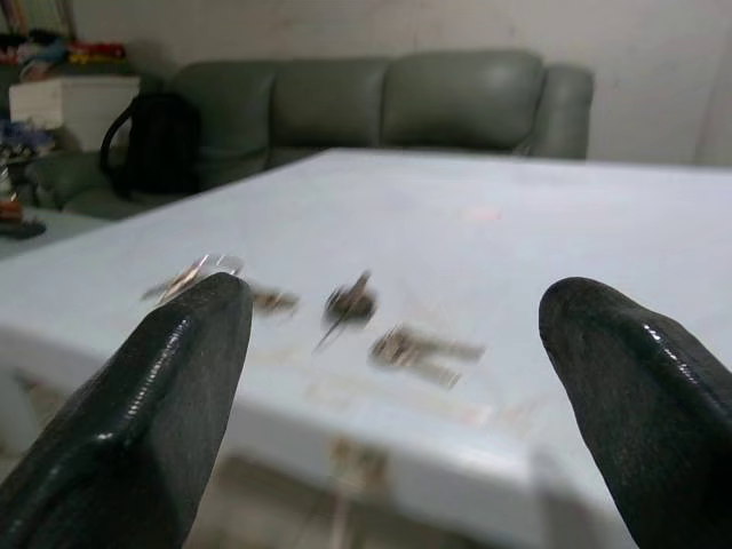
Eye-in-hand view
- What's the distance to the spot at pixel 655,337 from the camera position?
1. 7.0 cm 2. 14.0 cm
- 1. 7.0 cm
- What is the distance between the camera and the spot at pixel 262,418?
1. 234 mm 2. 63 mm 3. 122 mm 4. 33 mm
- 1. 234 mm
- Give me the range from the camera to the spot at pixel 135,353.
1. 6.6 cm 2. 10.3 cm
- 1. 6.6 cm
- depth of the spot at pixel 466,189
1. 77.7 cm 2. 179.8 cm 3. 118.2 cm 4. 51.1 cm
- 1. 77.7 cm
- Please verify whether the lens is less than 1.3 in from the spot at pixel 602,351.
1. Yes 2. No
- 2. No
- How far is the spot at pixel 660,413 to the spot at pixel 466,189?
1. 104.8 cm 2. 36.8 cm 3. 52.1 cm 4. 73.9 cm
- 4. 73.9 cm
